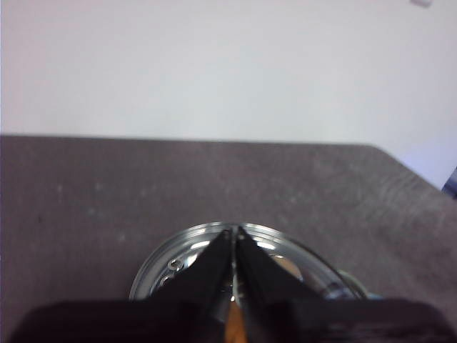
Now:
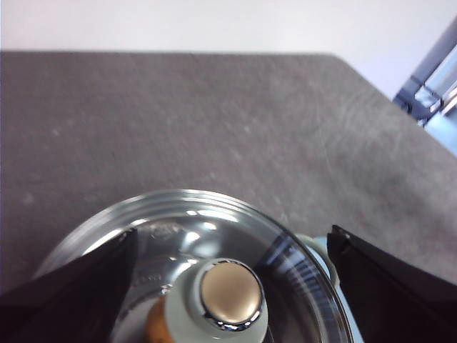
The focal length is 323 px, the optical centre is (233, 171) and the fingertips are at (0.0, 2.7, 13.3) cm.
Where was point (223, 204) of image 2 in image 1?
[273, 238]
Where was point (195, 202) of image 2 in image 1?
[251, 235]
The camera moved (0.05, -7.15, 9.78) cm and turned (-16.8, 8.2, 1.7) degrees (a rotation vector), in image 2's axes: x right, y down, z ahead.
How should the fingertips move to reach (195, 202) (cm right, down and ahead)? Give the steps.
In image 1: (251, 235)
Lens distortion: small
Corrected for the turn = (251, 235) rotated by (16.8, -8.2, -1.7) degrees = (205, 139)
Shift in y = 139 − 202 = -63 px
Pixels from centre = 139 − 171 = -32 px
Depth = (focal length × move down − pixels from centre × move ahead) / shift = (323 × (-7.15) − (-32) × 9.78) / (-63) = (-2309.45 − (-312.96)) / (-63) = -1996.49 / (-63) = 31.7 cm
Right of the camera = (x − centre x) × depth / focal length = (195 − 233) × 31.7 / 323 = -3.7 cm
Down from the camera = (y − centre y) × depth / focal length = (202 − 171) × 31.7 / 323 = 3.0 cm
From the fingertips = (right, down, depth) − fingertips = (-3.7, 3.0, 31.7) − (0.0, 2.7, 13.3) = (-3.7, 0.3, 18.4) cm
Would closing now pinch that exact spot? no
